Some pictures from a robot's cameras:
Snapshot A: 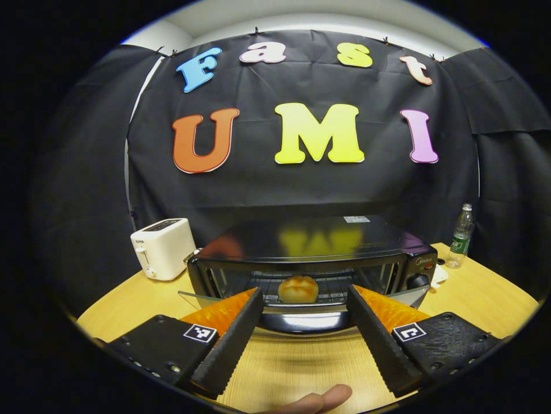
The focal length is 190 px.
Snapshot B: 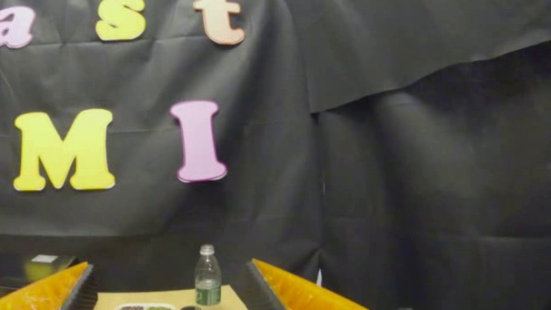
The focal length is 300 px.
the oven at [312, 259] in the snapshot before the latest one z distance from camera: 17.9 cm
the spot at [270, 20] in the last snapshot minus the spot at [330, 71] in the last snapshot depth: 16.7 cm
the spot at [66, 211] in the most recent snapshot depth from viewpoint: 72.0 cm
